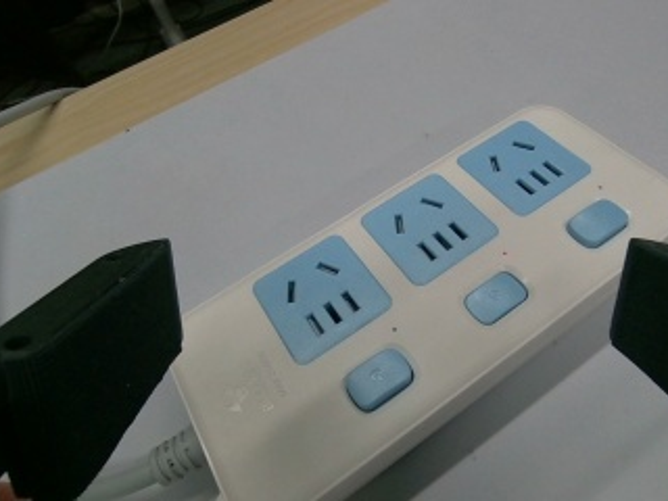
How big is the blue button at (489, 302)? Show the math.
Physical size: about 1.7 cm
Opposite edges: (474, 314), (518, 282)
Size in pixels = sqrt((518 - 474)^2 + (314 - 282)^2) = 54 px
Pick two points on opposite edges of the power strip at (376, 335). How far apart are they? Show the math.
Physical size: about 16.2 cm
Opposite edges: (204, 443), (647, 167)
Size in pixels = sqrt((647 - 204)^2 + (443 - 167)^2) = 522 px
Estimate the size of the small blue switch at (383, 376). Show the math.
Physical size: about 1.8 cm
Opposite edges: (351, 398), (407, 361)
Size in pixels = sqrt((407 - 351)^2 + (398 - 361)^2) = 67 px
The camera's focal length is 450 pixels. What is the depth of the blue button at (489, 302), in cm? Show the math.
Depth = focal length * physical size / size in pixels = 450 * 1.7 / 54 = 14.2 cm
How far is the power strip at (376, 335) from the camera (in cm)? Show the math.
Depth = focal length * physical size / size in pixels = 450 * 16.2 / 522 = 14.0 cm
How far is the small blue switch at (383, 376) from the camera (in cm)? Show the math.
Depth = focal length * physical size / size in pixels = 450 * 1.8 / 67 = 12.1 cm
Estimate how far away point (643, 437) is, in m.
0.13
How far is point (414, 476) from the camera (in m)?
0.14
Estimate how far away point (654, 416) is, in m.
0.14
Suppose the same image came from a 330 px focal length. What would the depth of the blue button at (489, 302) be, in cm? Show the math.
Depth = focal length * physical size / size in pixels = 330 * 1.7 / 54 = 10.4 cm
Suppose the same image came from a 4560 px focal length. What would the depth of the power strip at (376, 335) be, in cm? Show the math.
Depth = focal length * physical size / size in pixels = 4560 * 16.2 / 522 = 141.5 cm
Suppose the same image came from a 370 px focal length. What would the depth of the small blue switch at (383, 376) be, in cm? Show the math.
Depth = focal length * physical size / size in pixels = 370 * 1.8 / 67 = 9.9 cm
